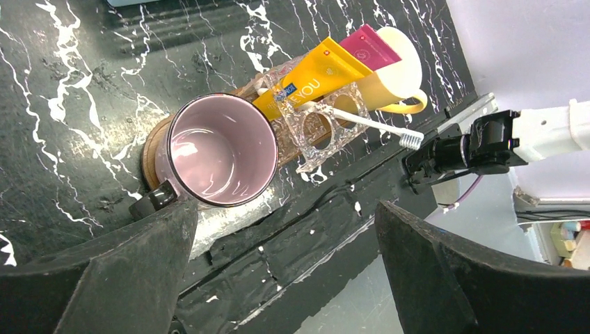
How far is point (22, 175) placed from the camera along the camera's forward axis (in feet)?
0.823

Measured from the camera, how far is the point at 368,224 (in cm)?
45.8

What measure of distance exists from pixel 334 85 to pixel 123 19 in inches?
9.08

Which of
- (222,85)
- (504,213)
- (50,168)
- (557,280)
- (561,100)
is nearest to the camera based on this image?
(557,280)

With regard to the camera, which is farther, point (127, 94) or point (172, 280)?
point (127, 94)

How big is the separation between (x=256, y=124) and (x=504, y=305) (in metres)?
0.220

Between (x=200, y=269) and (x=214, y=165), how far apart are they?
116mm

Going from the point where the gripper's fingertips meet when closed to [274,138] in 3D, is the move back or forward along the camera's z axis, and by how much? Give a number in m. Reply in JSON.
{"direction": "forward", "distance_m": 0.103}

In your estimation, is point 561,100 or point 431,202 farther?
point 561,100

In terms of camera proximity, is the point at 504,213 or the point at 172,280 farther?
the point at 504,213

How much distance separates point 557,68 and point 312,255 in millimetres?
638

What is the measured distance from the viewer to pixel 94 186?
0.911 feet

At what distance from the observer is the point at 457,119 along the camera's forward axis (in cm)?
62.7

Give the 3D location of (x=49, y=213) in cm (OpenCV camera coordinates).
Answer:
(-20.8, 3.8, 25.8)

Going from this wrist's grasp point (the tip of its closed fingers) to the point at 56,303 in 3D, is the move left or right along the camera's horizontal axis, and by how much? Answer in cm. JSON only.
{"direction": "left", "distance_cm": 4.4}

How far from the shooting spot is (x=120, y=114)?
295 millimetres

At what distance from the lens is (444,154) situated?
52.3cm

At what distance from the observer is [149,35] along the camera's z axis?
317 mm

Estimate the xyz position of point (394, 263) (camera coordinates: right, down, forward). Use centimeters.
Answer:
(4.3, 3.8, 12.3)

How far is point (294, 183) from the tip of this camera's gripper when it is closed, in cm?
24.7

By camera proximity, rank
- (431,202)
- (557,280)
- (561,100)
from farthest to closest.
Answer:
(561,100) → (431,202) → (557,280)

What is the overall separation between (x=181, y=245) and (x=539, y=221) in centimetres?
88.4

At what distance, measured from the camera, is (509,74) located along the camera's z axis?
2.188 feet

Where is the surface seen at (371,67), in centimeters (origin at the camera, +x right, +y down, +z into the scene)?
(7.3, -9.1, 26.6)

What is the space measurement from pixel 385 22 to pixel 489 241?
0.507 m

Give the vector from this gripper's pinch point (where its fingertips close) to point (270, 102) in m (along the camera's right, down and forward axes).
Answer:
(-0.016, -0.084, 0.146)

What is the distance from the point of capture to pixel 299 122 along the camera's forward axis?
10.91 inches
